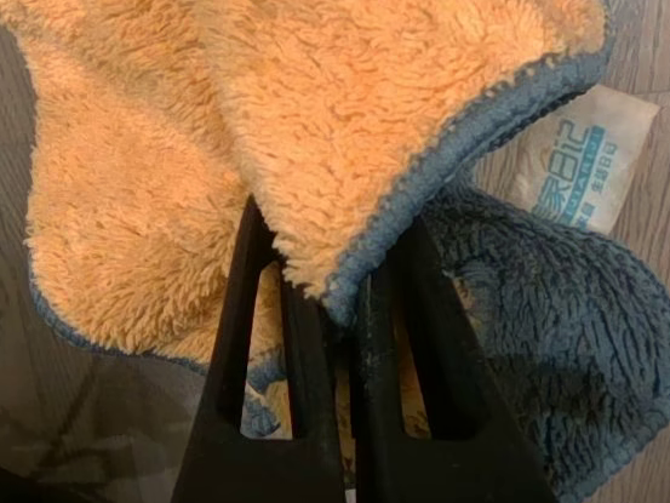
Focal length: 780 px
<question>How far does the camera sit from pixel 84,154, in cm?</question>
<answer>13.6 centimeters.</answer>
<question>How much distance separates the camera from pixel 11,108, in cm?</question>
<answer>43.6 centimeters.</answer>
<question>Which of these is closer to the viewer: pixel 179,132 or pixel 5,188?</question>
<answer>Pixel 179,132.</answer>
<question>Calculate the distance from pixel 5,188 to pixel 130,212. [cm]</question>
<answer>36.6 centimeters.</answer>
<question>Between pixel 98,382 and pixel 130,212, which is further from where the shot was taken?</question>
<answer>Pixel 98,382.</answer>
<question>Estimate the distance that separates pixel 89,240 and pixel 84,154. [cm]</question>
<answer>1.5 centimeters.</answer>
